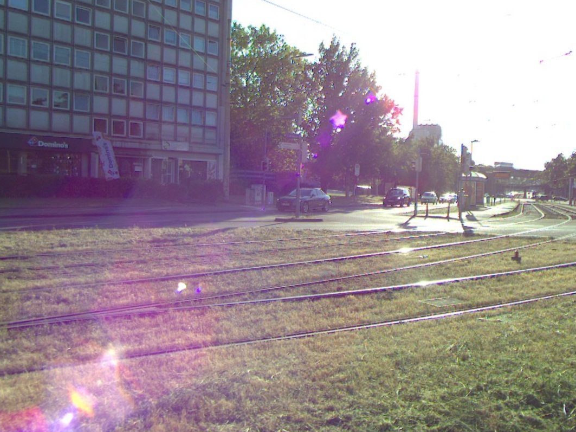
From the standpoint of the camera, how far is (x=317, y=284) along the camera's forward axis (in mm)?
7737

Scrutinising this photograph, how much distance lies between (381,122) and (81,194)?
45.4 metres

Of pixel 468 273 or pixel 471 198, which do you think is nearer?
pixel 468 273

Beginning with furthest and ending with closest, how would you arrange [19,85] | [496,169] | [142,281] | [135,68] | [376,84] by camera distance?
[376,84]
[496,169]
[135,68]
[19,85]
[142,281]

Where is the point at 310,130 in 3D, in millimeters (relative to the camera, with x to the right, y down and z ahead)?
(2272, -8273, 53386)

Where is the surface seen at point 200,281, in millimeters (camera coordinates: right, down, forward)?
(-1255, 897, 7669)

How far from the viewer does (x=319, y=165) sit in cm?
5612

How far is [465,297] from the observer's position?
7151mm

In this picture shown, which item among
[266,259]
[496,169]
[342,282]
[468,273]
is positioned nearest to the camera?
[342,282]

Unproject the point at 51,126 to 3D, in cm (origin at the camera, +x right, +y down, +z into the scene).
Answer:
(-1601, -584, 3547)

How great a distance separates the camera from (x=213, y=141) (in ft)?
151

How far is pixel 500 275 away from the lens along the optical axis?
359 inches

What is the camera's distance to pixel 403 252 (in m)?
11.4

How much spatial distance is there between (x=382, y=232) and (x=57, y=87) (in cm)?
2849

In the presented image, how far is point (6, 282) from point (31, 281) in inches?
11.9

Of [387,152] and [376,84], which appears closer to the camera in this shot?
[387,152]

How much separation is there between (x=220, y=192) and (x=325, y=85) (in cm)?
2214

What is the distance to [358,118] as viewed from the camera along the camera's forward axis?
197 ft

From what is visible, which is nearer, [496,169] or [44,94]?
[44,94]

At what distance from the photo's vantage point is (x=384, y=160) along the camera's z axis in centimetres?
5790

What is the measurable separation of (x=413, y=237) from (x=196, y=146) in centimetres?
3263

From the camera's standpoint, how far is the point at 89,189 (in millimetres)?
29891

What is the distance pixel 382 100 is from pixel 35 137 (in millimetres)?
36387
